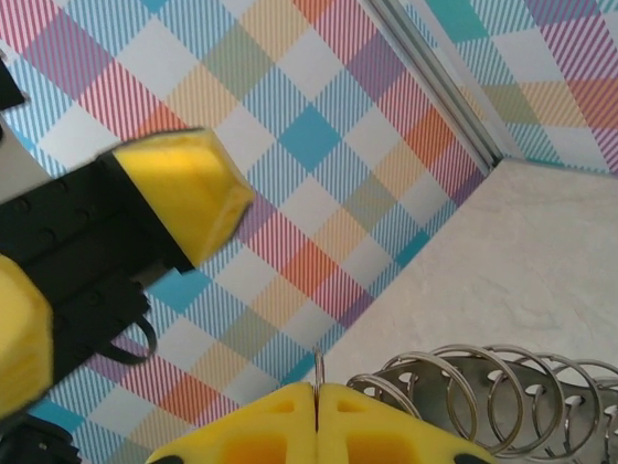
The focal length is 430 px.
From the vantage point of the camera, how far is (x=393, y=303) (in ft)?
2.60

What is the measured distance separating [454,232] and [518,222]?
0.12 meters

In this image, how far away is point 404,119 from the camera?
2.706 feet

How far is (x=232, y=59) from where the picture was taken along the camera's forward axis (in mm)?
700

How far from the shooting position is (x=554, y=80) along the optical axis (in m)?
0.60

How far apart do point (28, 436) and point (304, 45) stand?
0.65m

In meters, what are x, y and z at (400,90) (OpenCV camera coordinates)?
(0.168, -0.261, 0.806)

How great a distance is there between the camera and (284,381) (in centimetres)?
89.9

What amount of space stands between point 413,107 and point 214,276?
1.594ft

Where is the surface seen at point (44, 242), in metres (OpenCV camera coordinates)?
(-0.102, 0.004, 0.167)

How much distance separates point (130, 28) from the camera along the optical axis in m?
0.65

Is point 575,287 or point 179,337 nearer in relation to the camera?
point 575,287

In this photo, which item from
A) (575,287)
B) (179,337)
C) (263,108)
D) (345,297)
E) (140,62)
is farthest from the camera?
(345,297)

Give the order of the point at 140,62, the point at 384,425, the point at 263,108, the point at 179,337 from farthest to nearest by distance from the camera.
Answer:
the point at 179,337, the point at 263,108, the point at 140,62, the point at 384,425

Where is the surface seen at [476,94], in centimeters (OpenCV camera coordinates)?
(30.0, -24.6, 78.0)

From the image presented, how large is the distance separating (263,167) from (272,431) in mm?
710

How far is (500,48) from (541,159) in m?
0.25

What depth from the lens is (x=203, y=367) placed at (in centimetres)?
82.6

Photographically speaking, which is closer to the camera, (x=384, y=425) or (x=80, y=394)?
(x=384, y=425)

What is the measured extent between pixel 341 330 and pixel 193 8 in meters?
0.65

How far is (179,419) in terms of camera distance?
841 millimetres

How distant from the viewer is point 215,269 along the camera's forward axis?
30.67 inches

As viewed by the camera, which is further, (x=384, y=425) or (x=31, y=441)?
(x=31, y=441)
